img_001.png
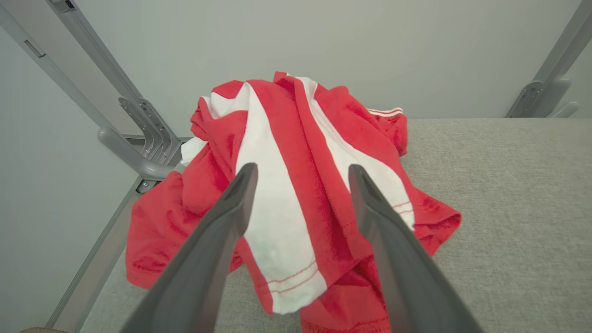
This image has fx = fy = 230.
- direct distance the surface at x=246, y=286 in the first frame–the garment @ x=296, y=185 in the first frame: 0.087 m
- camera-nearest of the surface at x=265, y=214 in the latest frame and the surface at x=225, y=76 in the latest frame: The surface at x=265, y=214 in the latest frame
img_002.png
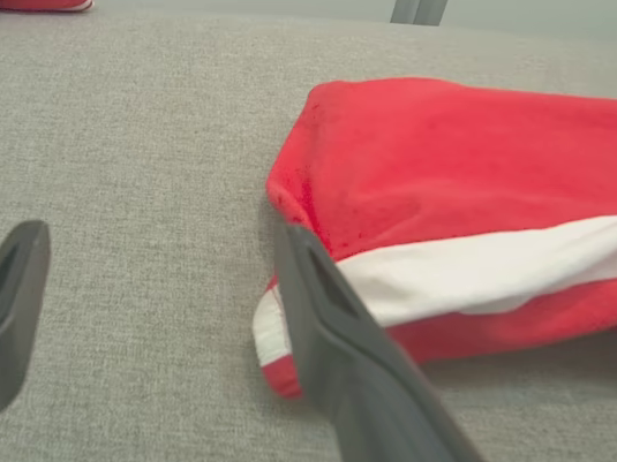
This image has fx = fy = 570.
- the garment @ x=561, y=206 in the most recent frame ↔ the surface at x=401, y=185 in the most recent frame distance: 0.048 m
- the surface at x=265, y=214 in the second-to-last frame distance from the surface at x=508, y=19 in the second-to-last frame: 0.528 m
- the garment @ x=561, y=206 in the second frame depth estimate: 0.206 m
